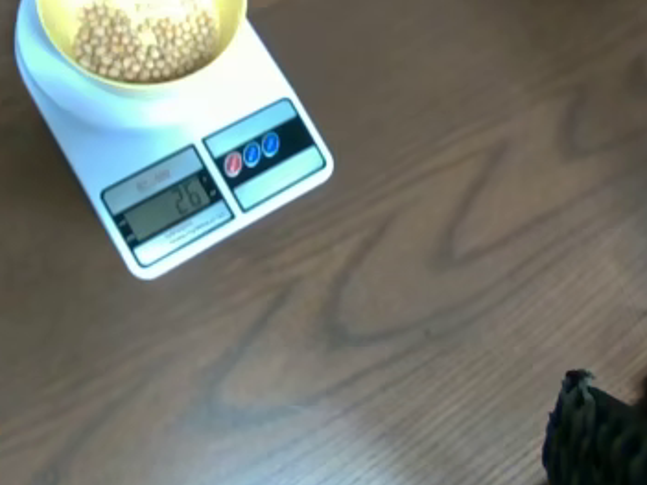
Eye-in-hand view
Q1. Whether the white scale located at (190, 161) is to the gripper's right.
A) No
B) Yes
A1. A

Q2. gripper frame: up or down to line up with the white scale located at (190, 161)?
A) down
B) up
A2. A

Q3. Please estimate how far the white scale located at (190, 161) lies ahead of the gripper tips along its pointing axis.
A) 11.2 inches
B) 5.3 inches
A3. A

